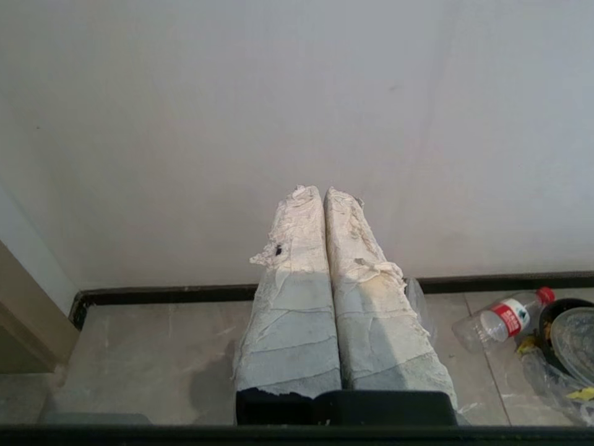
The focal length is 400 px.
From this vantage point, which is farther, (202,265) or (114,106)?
(202,265)

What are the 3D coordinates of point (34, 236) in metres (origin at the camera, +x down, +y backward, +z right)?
(0.023, -0.691, -0.463)

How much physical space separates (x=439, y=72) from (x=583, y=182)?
34.6cm

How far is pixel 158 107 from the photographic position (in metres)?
0.525

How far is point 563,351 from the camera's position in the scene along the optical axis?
2.289 ft

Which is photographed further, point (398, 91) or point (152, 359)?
point (152, 359)

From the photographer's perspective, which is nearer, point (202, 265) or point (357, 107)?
point (357, 107)

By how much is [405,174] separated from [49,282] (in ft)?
2.184

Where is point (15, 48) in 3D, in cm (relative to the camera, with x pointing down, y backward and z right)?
(-20.6, -46.2, -33.3)

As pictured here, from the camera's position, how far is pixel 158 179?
0.614 m

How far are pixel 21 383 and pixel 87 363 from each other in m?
0.118

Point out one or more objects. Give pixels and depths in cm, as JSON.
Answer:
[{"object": "white wall", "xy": [285, 112], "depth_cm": 53.9}, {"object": "floor", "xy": [150, 354], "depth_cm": 76.2}, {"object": "bottle", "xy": [499, 316], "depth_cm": 75.1}]

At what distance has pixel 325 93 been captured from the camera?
1.710 ft

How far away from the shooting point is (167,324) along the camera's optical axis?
0.805 m

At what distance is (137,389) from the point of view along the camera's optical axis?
71.4cm

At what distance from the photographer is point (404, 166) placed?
616 millimetres

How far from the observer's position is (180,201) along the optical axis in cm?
65.0

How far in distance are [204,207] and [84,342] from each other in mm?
390
